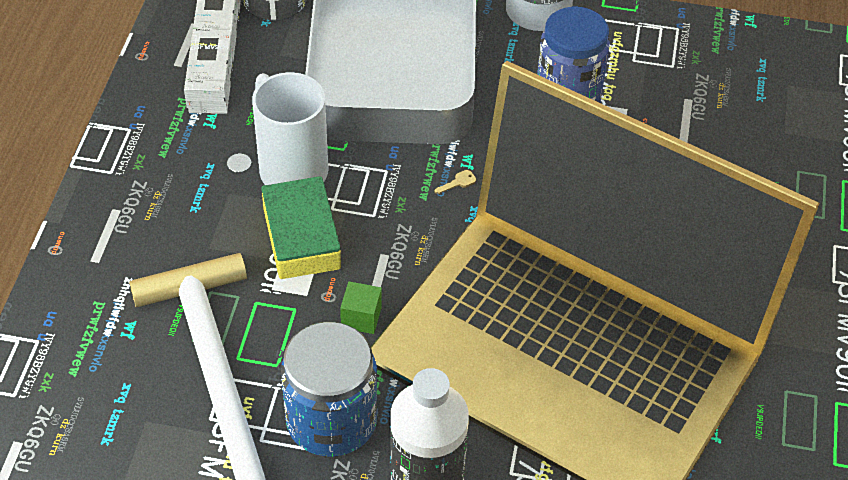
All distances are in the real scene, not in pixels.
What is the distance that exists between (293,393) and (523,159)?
12.99 inches

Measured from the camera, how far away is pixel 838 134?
1.623m

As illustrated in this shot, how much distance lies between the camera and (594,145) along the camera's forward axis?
1.391 m

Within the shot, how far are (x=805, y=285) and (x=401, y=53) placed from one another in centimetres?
51.2

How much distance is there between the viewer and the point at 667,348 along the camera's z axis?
1429 millimetres

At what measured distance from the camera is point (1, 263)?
2.319m

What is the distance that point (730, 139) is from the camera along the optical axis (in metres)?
1.615

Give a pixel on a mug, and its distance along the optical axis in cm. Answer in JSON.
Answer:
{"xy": [293, 140], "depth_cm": 148.9}

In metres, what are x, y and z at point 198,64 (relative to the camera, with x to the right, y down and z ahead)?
(-0.242, -0.188, 1.619)

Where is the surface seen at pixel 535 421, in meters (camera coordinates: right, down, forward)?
(0.102, 0.166, 1.377)

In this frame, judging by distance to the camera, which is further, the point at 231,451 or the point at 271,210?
the point at 271,210

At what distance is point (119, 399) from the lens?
55.03 inches

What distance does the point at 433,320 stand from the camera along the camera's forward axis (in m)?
1.445

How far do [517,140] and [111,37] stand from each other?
1374 millimetres

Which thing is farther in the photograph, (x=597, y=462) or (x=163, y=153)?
(x=163, y=153)

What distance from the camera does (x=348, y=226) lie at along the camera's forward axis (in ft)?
5.023

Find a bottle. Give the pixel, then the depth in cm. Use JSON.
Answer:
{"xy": [429, 430], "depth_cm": 124.2}

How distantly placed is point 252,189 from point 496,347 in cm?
31.9
